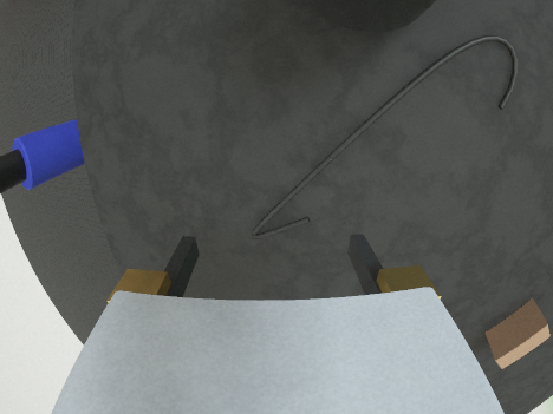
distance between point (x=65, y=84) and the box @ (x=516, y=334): 200.4 centimetres
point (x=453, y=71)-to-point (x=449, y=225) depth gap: 4.3 centimetres
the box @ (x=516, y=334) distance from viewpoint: 14.9 centimetres
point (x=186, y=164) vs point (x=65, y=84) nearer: point (x=186, y=164)
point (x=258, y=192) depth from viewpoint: 18.5 centimetres
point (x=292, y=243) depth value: 19.7 centimetres
